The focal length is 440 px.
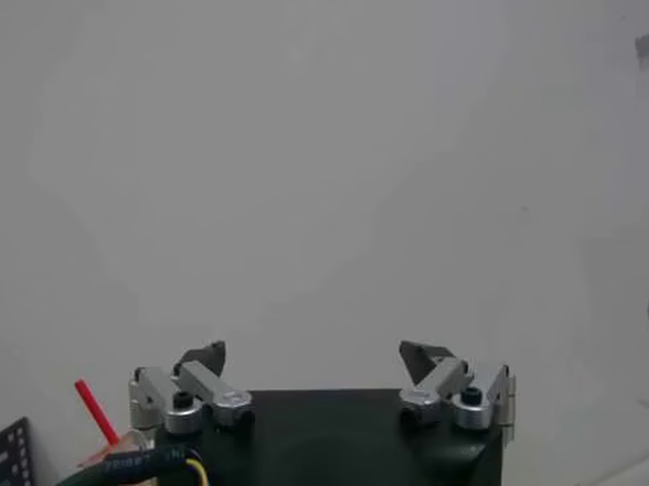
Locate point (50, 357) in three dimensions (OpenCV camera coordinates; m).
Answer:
(-0.431, 0.180, 0.646)

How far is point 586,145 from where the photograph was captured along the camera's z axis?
57.1cm

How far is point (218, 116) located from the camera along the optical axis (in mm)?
624

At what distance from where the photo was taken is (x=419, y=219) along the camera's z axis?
1.940ft

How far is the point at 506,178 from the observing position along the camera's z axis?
1.903 feet

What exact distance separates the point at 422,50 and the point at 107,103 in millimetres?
466

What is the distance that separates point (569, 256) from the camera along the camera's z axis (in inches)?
22.45

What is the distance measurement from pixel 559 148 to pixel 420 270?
0.23 metres

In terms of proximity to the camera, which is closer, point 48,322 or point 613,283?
point 613,283

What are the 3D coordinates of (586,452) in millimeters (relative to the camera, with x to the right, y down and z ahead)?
(327, 262, 563)

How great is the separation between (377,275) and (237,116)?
0.30 meters

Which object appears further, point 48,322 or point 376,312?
point 48,322

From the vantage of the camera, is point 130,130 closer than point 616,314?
No

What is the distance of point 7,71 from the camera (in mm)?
649

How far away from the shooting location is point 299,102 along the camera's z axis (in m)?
0.61

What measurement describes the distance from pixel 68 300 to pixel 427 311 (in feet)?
1.77

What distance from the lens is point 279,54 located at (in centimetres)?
61.4

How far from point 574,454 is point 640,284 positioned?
0.23 m

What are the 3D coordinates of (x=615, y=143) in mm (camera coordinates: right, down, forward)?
(361, -124, 567)

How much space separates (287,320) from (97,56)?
0.49 m

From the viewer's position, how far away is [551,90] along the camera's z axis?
1.891 feet
